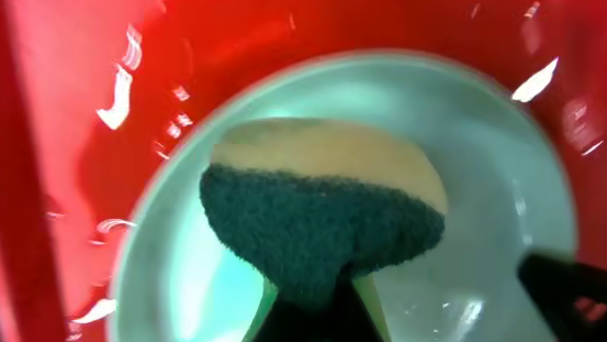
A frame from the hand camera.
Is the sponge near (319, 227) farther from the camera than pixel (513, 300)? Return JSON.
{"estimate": false}
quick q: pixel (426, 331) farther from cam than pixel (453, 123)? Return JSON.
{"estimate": true}
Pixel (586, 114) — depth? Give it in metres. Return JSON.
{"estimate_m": 0.157}
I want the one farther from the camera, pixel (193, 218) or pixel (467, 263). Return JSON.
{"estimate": "pixel (467, 263)"}
